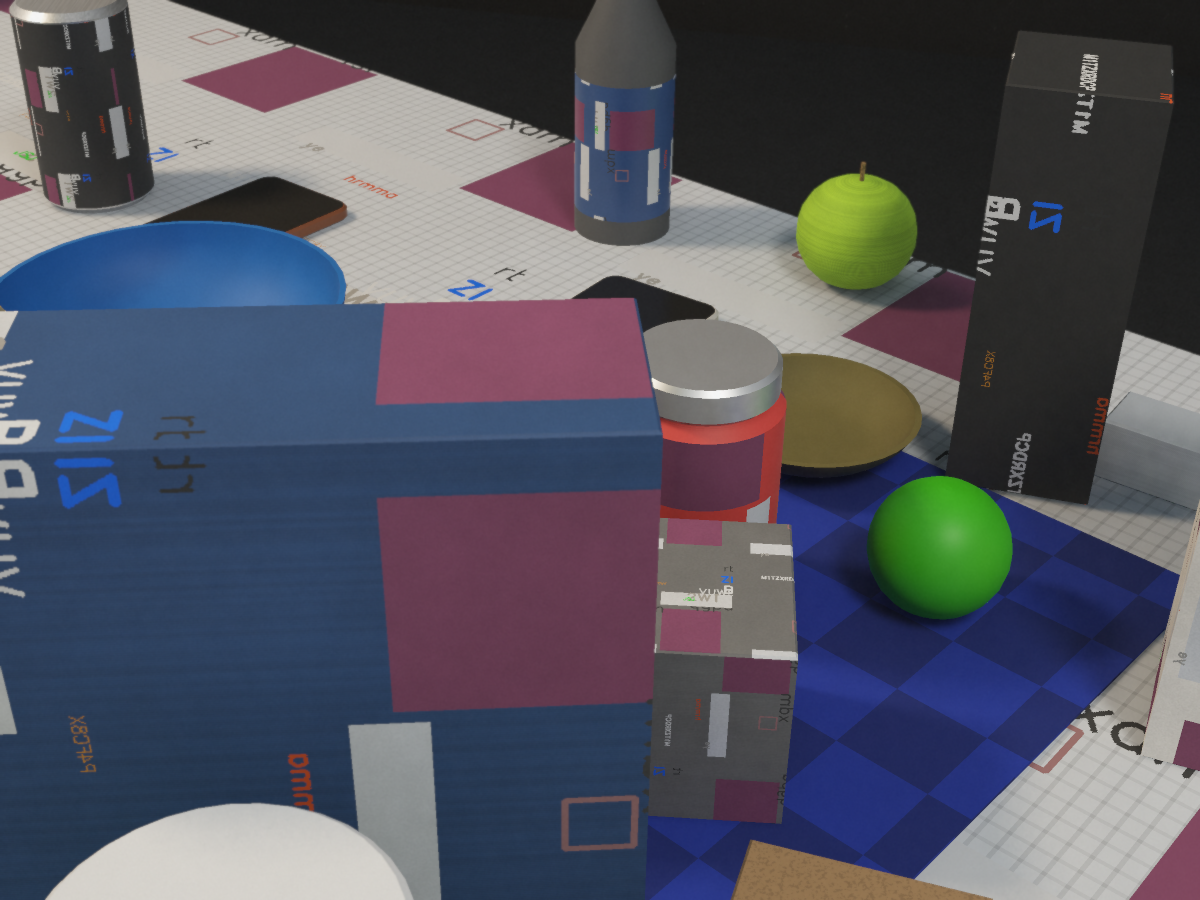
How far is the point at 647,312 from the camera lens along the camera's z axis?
845 mm

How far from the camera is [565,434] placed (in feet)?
1.132

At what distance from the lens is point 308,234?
0.940 meters

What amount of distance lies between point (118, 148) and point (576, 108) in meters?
0.275

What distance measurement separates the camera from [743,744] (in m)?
0.527

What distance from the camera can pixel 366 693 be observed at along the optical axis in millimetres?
380

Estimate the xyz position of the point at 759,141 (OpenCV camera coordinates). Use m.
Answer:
(0.277, -0.536, 2.775)

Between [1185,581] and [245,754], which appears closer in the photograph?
[245,754]

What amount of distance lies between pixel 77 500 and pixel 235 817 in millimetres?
76

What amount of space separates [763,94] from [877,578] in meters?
2.455

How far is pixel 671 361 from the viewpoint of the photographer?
0.594 metres

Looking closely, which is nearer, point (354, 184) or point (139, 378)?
point (139, 378)

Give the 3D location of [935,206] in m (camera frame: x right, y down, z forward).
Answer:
(0.536, -0.389, 2.550)

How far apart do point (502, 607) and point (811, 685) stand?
0.871ft

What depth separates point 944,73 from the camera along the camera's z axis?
308.1 centimetres

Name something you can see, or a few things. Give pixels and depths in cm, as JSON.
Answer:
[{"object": "can", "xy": [84, 102], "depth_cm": 92.5}, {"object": "box", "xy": [1059, 260], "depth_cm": 65.6}]

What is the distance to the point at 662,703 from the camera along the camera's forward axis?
52.0 centimetres

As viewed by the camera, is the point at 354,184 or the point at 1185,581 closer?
the point at 1185,581
